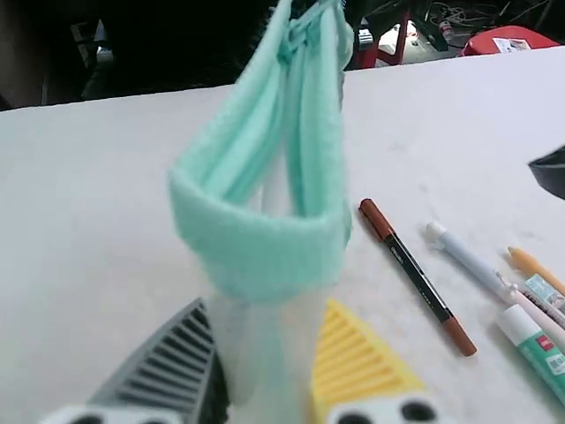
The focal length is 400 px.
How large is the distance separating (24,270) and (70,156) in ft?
0.40

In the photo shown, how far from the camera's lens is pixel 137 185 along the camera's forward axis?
1.151 ft

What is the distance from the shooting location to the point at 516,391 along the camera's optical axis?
9.90 inches

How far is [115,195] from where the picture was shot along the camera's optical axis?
34.2 centimetres

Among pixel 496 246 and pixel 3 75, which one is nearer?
pixel 496 246

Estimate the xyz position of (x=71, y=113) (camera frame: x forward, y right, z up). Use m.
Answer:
(0.408, -0.215, 0.101)

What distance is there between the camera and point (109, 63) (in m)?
0.66

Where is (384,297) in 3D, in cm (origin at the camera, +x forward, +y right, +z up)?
(28.9, 7.3, -6.1)

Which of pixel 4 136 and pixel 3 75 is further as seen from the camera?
pixel 3 75

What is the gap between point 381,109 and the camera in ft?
1.41

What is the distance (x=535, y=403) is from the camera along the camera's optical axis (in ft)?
0.81

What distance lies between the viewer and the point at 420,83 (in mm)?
461

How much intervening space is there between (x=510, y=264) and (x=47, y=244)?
1.181ft

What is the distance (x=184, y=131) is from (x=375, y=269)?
229 millimetres

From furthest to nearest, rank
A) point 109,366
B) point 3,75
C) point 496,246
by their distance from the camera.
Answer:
point 3,75
point 496,246
point 109,366

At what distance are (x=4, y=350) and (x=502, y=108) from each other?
49.9cm

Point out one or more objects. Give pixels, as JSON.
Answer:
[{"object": "pouch", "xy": [266, 230]}]

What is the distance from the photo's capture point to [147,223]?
1.064 feet
